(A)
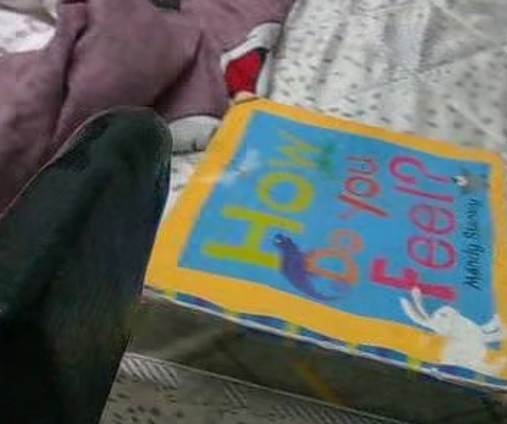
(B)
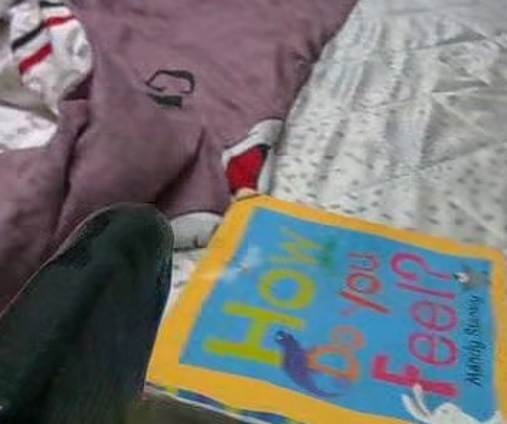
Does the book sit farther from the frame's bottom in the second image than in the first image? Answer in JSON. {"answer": "no"}
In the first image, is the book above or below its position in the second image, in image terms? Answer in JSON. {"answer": "above"}
